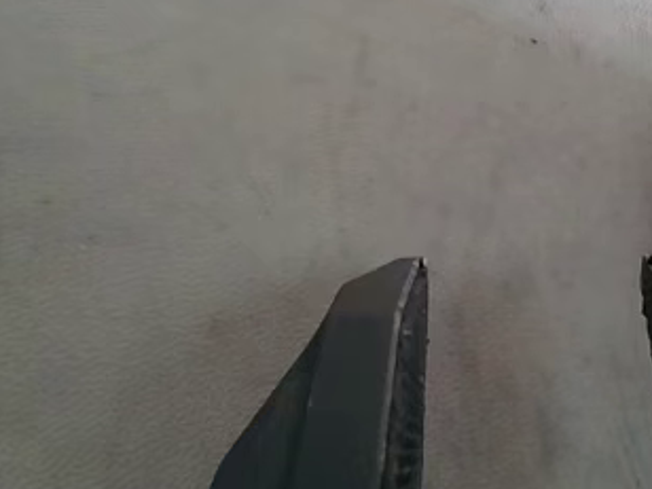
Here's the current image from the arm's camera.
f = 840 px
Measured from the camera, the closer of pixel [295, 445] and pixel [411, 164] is pixel [295, 445].
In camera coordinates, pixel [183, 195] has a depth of 4.6 inches.
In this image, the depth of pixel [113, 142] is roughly 4.7 inches.
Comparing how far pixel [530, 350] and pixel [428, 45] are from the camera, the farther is pixel [428, 45].
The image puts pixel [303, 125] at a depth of 5.1 inches.
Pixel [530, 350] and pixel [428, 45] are 2.4 inches apart.
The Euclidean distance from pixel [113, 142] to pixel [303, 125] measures 1.1 inches.
